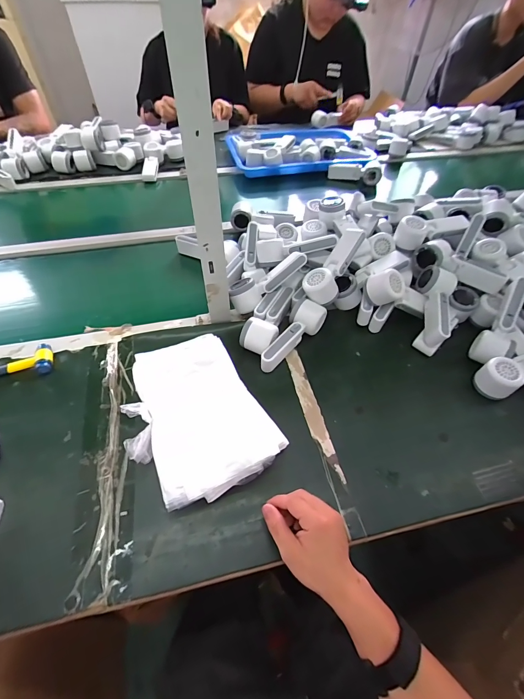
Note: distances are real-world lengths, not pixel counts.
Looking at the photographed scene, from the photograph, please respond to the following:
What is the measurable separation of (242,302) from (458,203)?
551 mm

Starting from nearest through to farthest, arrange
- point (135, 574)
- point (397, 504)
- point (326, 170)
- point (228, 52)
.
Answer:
point (135, 574) → point (397, 504) → point (326, 170) → point (228, 52)

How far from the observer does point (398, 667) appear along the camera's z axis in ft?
1.084

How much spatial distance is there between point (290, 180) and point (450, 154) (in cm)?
62.2

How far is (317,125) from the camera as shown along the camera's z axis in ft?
4.471

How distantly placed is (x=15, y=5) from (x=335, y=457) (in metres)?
2.726

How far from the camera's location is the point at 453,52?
1403 mm

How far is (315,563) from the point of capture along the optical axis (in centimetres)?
36.7

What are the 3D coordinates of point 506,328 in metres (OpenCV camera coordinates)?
(0.430, -0.036, 0.581)

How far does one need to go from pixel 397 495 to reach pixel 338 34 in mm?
1808

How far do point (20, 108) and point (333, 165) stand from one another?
1169mm

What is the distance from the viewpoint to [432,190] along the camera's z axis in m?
1.776

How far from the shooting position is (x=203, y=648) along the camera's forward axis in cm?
47.5

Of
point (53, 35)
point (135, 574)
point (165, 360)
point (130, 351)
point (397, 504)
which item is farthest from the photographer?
point (53, 35)

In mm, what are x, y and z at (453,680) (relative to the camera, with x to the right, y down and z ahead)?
(195, 338, 336)

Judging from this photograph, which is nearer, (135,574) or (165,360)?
(135,574)

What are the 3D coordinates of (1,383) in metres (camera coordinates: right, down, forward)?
(-0.442, 0.057, 0.560)

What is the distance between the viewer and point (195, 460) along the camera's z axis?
448 mm

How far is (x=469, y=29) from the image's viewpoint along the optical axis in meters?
1.338

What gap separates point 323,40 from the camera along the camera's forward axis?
141.6cm

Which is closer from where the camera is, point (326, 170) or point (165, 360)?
point (165, 360)

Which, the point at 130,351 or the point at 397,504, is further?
the point at 130,351

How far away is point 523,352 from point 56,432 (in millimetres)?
834
